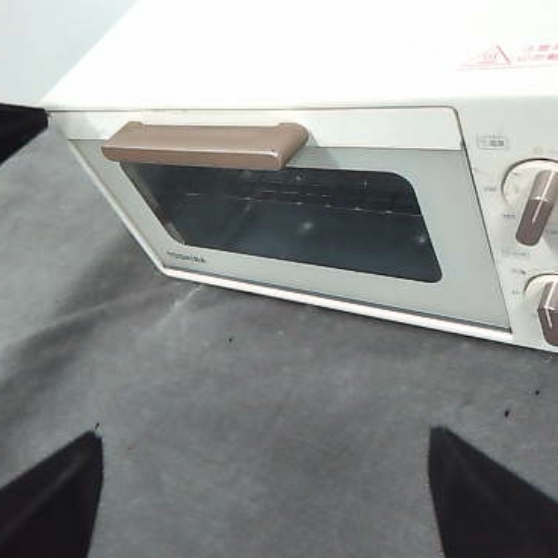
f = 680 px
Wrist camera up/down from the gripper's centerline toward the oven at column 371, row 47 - Up.
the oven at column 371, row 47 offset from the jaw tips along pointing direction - 250 mm.
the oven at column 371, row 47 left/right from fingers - Right 53 mm.
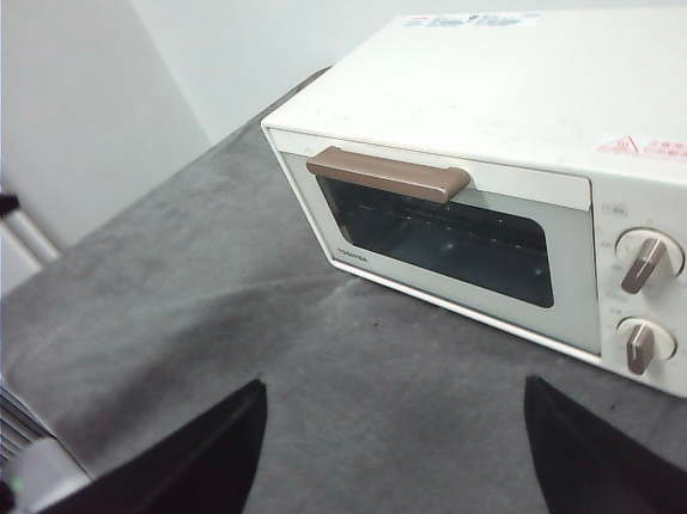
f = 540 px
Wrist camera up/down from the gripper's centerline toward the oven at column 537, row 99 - Up.
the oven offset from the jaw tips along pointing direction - 269 mm.
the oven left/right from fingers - Right 96 mm.
